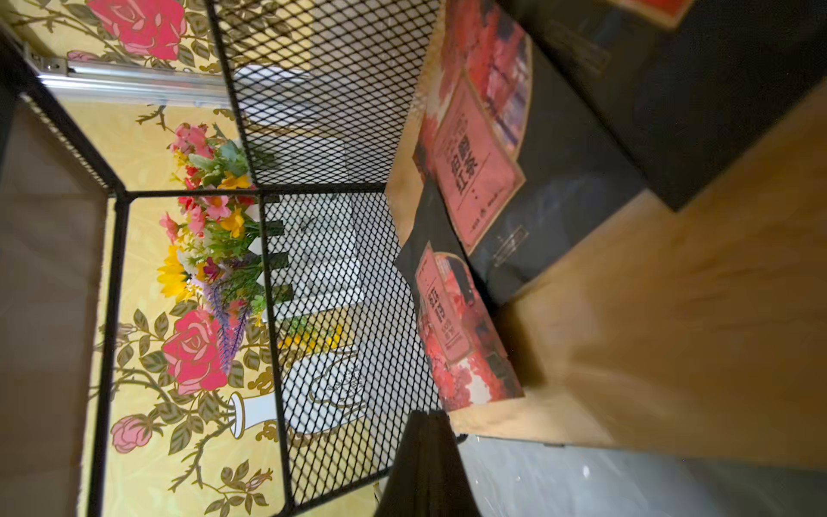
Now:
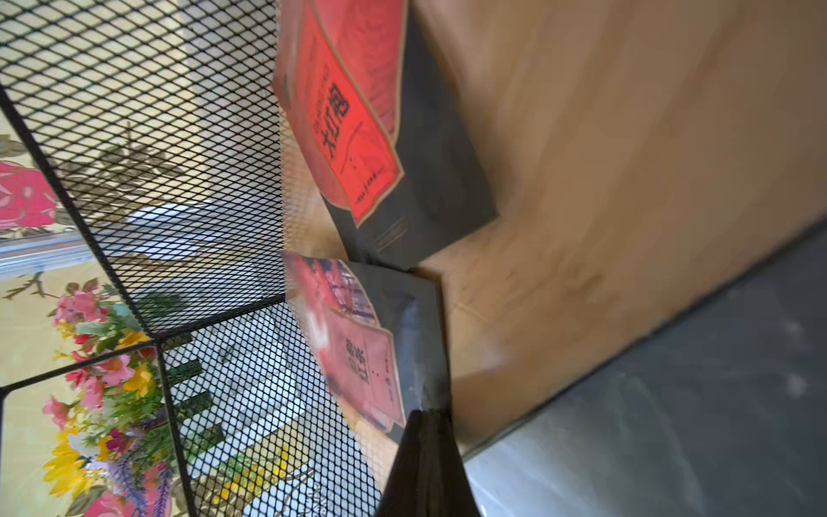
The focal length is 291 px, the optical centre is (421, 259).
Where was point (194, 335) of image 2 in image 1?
[281, 198]
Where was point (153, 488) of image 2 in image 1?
[234, 318]
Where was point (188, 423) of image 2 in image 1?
[266, 275]
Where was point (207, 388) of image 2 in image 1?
[287, 249]
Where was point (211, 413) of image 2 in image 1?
[286, 273]
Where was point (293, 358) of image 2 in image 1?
[364, 249]
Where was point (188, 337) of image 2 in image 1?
[276, 198]
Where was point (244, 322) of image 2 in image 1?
[327, 201]
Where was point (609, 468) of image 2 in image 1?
out of view
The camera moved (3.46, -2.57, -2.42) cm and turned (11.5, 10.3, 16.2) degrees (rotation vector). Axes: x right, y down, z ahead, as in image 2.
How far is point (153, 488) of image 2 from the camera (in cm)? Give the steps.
Same point in image 1: (234, 318)
Lens distortion: small, but non-square pixels can throw off triangulation
Depth ≈ 26.4 cm
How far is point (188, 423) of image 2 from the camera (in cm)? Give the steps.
Same point in image 1: (266, 275)
Lens distortion: small, but non-square pixels can throw off triangulation
Depth ≈ 31.0 cm
